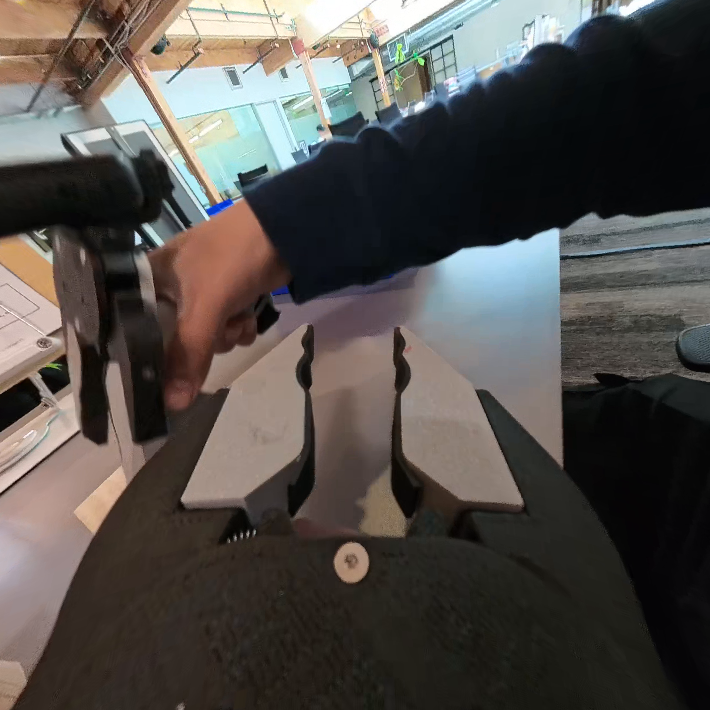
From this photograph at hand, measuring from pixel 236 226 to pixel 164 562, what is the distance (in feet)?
0.55

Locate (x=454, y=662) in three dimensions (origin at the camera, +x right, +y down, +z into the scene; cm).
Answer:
(1.3, 4.1, 4.0)

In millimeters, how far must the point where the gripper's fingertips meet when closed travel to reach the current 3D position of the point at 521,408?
125

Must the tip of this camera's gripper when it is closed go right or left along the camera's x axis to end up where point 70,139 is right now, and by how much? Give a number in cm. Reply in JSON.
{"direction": "left", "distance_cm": 62.4}

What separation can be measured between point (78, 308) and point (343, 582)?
0.18 meters

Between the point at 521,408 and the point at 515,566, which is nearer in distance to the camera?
the point at 515,566

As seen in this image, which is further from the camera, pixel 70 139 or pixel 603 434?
pixel 70 139

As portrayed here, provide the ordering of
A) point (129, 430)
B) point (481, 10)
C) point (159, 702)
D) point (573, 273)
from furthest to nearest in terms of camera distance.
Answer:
point (481, 10)
point (573, 273)
point (129, 430)
point (159, 702)

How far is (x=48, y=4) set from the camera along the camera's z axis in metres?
3.74

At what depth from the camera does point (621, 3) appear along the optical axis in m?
4.00

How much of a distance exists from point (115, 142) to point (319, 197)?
91.2 cm

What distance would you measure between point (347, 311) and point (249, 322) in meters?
0.20

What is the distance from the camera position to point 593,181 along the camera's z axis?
19.0 centimetres

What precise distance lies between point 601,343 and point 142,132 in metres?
1.65

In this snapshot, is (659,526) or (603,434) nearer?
(659,526)

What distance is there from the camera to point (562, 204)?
0.655 feet

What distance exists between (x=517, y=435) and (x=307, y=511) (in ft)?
0.51

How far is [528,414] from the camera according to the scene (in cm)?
18.8

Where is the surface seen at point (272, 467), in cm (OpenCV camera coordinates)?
(-1.9, 2.6, 6.9)

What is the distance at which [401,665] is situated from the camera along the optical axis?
0.130ft

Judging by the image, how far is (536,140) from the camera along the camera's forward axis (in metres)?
0.18

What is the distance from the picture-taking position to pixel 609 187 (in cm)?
19.3

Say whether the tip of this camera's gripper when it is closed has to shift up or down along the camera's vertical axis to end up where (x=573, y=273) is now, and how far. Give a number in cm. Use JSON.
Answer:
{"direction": "up", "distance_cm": 40.3}

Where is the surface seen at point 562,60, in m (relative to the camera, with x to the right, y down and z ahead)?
(0.118, -0.167, 0.169)

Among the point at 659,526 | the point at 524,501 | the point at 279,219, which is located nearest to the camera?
the point at 524,501

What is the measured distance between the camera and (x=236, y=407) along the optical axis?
86mm

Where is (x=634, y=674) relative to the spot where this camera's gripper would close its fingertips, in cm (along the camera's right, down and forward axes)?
(4.0, 5.9, -11.1)
